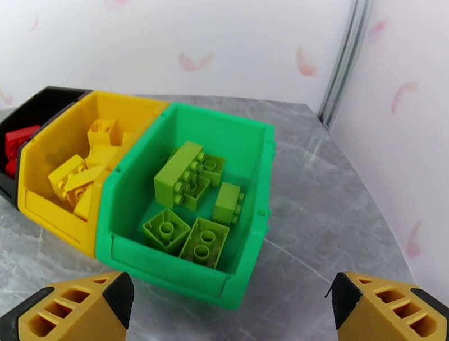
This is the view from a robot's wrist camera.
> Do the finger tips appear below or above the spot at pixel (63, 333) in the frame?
In the frame, the finger tips are above the spot at pixel (63, 333).
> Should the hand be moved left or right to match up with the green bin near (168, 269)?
left
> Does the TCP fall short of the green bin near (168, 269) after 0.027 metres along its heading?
Yes.
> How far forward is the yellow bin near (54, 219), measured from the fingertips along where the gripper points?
69 millimetres along the approach axis.
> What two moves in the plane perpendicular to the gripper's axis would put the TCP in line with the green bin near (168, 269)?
The alignment correction needed for the green bin near (168, 269) in gripper coordinates is 46 millimetres to the left and 49 millimetres down.
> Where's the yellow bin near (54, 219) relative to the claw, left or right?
Left, I think.
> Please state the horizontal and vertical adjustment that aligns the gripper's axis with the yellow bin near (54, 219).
Go 161 millimetres to the left and 29 millimetres down.
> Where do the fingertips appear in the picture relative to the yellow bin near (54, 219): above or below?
The fingertips appear below the yellow bin near (54, 219) in the picture.
